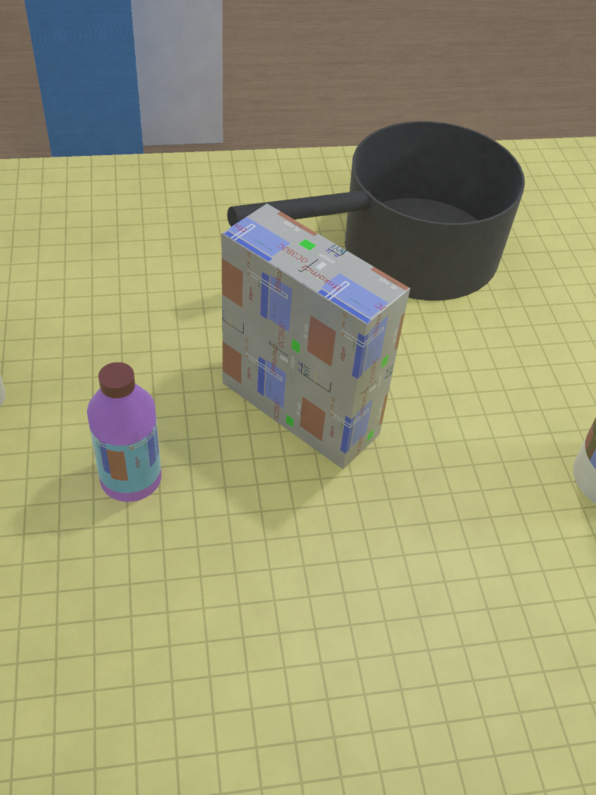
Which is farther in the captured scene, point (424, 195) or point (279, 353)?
point (424, 195)

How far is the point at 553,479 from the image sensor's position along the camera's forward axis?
0.896 metres

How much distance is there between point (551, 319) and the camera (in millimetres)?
1047

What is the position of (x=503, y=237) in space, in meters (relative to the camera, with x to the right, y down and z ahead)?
(0.236, -0.183, 1.029)

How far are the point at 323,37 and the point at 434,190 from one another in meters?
1.913

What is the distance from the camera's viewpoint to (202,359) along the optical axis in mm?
974

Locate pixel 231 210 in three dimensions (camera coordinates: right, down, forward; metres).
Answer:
(-0.068, -0.192, 0.919)

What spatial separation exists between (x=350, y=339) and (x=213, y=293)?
1.061ft

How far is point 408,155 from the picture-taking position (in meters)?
1.126

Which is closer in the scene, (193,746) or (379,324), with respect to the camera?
(193,746)

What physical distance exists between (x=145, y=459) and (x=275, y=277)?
0.202 metres

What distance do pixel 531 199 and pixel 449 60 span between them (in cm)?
181.0

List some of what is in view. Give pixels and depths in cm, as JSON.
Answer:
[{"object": "box", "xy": [308, 332], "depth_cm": 79.5}]

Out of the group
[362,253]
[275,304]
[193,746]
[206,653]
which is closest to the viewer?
[193,746]

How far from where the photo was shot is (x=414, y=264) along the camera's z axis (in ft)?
3.333

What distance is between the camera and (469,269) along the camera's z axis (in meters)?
1.028

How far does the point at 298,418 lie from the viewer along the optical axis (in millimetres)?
890

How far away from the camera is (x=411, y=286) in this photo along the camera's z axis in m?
1.043
